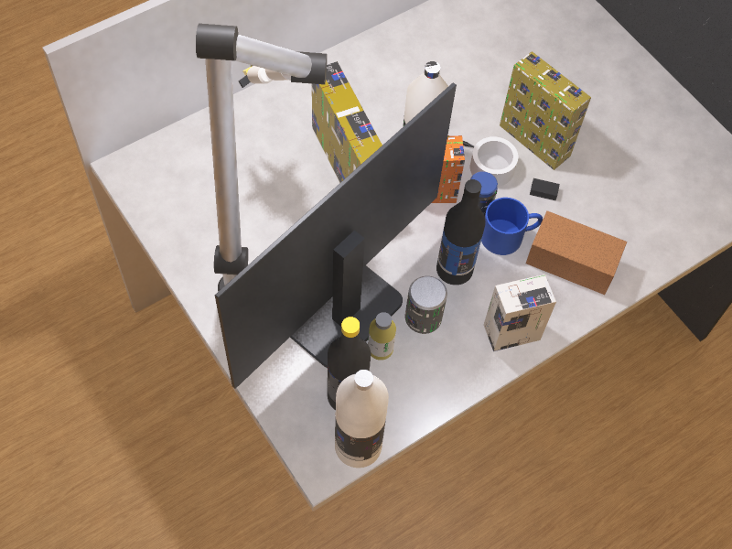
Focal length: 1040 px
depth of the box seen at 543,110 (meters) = 2.16
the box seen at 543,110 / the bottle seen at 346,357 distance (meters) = 0.73
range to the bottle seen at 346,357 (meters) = 1.79
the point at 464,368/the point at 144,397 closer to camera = point at 464,368
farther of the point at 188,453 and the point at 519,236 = point at 188,453
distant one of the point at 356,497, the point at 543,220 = point at 356,497
